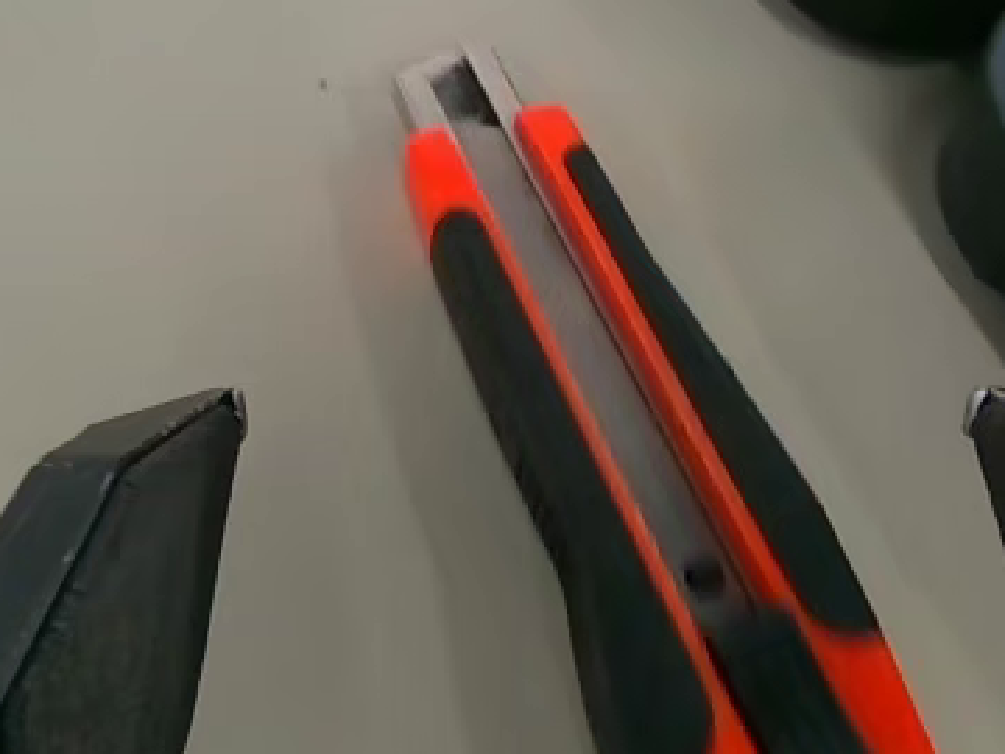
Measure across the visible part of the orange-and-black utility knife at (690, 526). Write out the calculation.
Physical size ≈ 3.4 cm
Opposite edges: (559, 572), (807, 487)
Apparent size = √((807 - 559)² + (572 - 487)²) = 262 px
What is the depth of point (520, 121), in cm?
17.3
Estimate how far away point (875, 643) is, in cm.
13.0
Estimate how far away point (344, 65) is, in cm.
19.0
